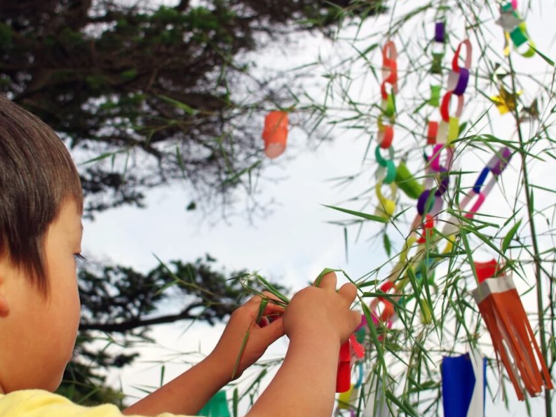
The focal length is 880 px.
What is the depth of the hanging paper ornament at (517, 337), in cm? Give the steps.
Edges: (489, 278), (535, 396)
Real span ≈ 16.5 cm
Apparent span = √((535 - 489)² + (396 - 278)²) = 127 px
Depth = focal length · real span / apparent span = 880 · 16.5 / 127 = 114.3 cm
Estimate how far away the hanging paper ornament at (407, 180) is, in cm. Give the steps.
Edges: (396, 168), (419, 196)
Real span ≈ 6.5 cm
Apparent span = √((419 - 396)² + (196 - 168)²) = 36 px
Depth = focal length · real span / apparent span = 880 · 6.5 / 36 = 158.9 cm
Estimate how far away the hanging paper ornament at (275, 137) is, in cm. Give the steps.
Edges: (278, 110), (271, 159)
Real span ≈ 10.7 cm
Apparent span = √((278 - 271)² + (159 - 110)²) = 49 px
Depth = focal length · real span / apparent span = 880 · 10.7 / 49 = 192.2 cm
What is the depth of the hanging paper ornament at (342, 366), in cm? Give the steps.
Edges: (345, 341), (343, 393)
Real span ≈ 5.3 cm
Apparent span = √((345 - 343)² + (393 - 341)²) = 52 px
Depth = focal length · real span / apparent span = 880 · 5.3 / 52 = 89.7 cm
